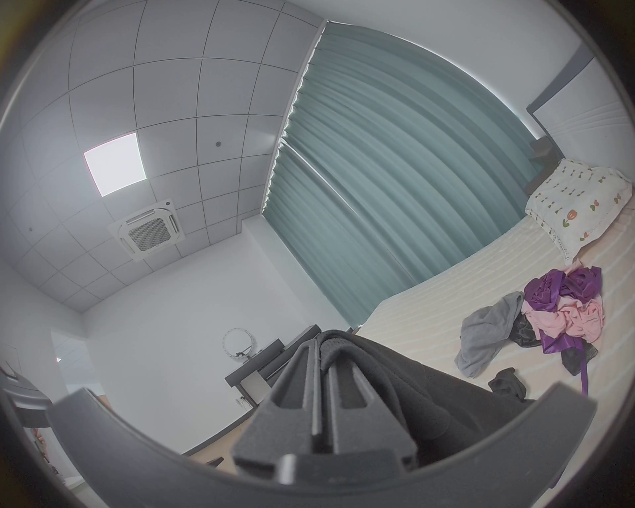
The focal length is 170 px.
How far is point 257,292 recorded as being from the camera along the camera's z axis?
295.9cm

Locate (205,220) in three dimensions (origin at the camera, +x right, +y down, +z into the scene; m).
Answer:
(-1.823, -0.560, 2.473)

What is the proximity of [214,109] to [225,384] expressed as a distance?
11.877ft

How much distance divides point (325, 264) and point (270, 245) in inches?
46.82

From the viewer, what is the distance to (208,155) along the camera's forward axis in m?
1.67

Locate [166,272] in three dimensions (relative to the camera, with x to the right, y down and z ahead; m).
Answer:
(-2.752, 0.333, 2.490)

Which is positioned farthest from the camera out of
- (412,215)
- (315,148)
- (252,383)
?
(252,383)

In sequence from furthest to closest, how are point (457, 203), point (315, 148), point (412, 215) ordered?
point (315, 148)
point (412, 215)
point (457, 203)

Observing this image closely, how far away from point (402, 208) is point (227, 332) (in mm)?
3023

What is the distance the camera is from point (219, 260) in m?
2.99

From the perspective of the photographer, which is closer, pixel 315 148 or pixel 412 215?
pixel 412 215

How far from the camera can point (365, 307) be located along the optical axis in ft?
8.12

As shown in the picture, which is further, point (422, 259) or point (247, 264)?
point (247, 264)

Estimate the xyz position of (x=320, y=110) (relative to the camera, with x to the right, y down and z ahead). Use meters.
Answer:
(0.042, -1.624, 1.585)

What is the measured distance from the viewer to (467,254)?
122.9 cm

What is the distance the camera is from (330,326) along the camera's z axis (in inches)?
108.97

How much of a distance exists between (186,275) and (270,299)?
161.6 cm

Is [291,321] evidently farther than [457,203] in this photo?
Yes

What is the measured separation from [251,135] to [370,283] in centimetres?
249.8

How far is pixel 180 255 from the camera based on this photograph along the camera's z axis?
264.9 cm

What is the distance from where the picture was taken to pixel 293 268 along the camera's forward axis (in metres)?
3.14

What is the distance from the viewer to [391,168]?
4.651 feet

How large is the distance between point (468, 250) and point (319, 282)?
229.2 centimetres
